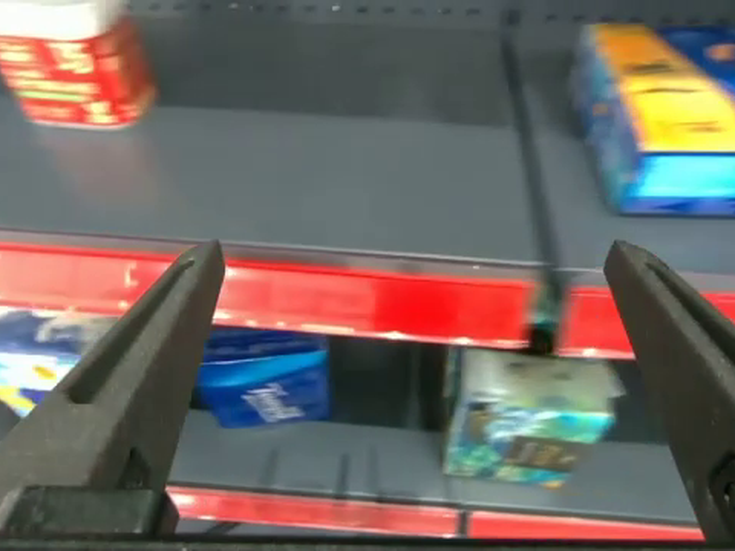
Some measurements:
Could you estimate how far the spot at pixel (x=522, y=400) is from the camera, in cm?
Depth: 45.3cm.

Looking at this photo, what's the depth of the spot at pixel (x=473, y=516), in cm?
59.5cm or so.

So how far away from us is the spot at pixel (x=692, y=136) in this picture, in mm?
Roughly 262mm from the viewpoint.

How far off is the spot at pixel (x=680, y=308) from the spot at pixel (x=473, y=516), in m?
Straight line: 0.571m.

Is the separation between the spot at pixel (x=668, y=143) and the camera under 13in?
yes

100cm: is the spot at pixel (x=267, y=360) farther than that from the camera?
no

